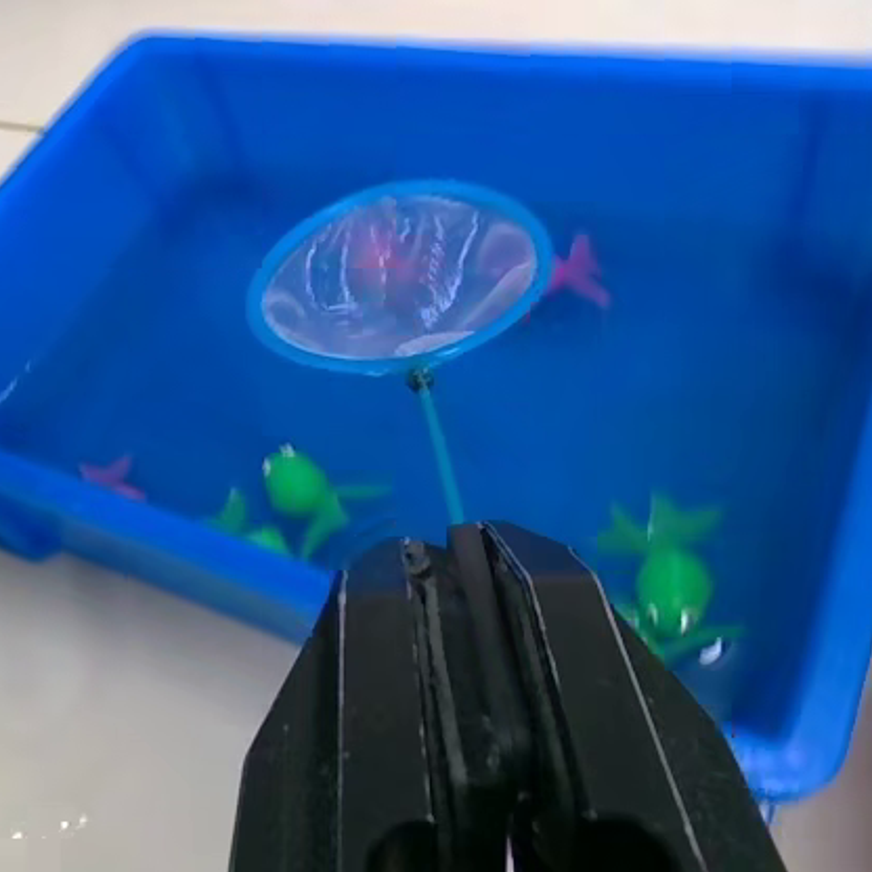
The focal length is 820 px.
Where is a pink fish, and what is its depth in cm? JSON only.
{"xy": [585, 267], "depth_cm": 28.1}
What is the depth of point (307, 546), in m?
0.250
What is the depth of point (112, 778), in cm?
25.1
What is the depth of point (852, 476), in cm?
16.7
